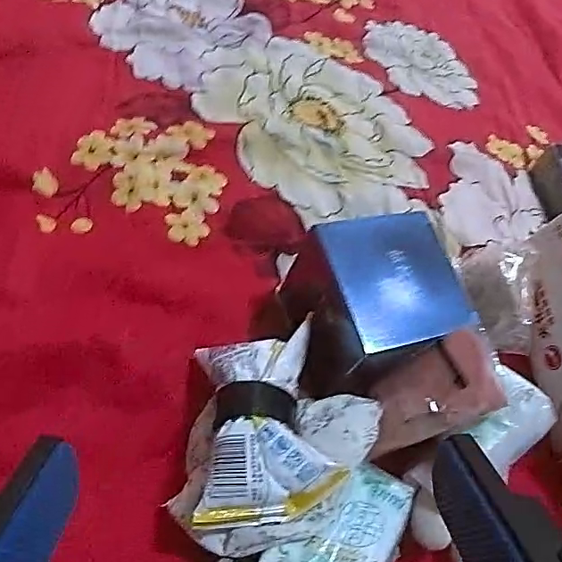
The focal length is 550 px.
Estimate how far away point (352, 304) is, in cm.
25.9
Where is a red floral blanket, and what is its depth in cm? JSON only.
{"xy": [133, 80], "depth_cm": 36.8}
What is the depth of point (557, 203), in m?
0.395
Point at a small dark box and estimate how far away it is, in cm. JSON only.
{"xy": [381, 289], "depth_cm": 26.6}
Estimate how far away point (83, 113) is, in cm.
33.5
